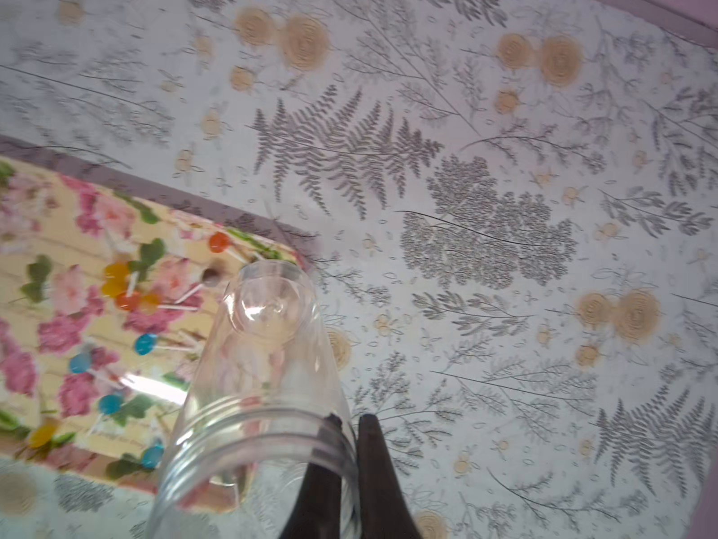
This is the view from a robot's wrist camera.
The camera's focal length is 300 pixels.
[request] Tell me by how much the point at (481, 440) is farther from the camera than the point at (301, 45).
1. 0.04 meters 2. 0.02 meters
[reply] 1.
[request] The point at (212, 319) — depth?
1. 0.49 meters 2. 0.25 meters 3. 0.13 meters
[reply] 2.
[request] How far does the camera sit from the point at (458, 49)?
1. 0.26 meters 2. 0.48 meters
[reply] 1.
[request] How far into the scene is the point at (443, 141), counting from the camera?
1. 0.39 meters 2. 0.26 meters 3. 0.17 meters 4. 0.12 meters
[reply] 2.
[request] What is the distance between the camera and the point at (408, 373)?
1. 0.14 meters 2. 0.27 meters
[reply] 2.
